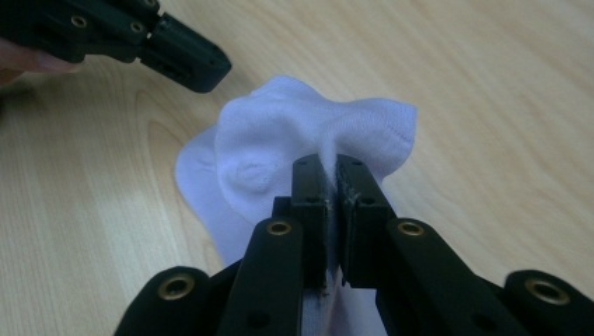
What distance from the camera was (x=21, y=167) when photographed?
0.18 m

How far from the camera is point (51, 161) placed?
18.4 cm

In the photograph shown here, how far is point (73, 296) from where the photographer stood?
152mm

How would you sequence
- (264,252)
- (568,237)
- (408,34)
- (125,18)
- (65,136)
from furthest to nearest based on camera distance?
(408,34) → (65,136) → (568,237) → (125,18) → (264,252)

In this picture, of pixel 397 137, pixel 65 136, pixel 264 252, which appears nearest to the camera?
pixel 264 252

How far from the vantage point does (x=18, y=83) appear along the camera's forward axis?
21.0cm

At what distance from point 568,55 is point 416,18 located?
0.368 ft

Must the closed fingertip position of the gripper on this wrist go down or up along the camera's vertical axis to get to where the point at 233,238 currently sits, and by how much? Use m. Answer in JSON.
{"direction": "down", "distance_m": 0.032}

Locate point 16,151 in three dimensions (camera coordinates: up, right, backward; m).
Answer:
(0.010, -0.173, -0.187)

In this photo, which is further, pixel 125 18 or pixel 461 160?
pixel 461 160

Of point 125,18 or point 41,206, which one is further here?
point 41,206

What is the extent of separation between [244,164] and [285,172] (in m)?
0.02

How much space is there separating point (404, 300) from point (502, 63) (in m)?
0.23

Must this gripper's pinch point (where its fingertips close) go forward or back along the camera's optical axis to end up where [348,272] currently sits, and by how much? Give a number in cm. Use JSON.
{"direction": "back", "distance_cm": 3.6}

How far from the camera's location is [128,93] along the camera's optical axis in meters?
0.21

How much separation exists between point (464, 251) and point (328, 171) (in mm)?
113

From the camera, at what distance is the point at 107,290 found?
0.15m

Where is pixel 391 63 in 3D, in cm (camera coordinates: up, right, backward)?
(7.5, 6.8, -21.8)

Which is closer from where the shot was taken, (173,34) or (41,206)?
(173,34)

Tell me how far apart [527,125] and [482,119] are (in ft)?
0.10

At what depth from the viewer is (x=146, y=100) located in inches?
8.03

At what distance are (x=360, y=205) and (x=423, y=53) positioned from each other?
0.637 ft

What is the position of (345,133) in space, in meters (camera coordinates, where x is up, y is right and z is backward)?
(0.011, 0.016, -0.100)

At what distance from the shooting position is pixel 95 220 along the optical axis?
16.9 centimetres

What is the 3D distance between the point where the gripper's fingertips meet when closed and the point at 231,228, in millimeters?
74

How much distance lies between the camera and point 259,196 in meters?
0.11

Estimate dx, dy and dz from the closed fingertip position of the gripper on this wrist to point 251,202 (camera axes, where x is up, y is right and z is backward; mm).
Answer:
(-6, -26, -1)
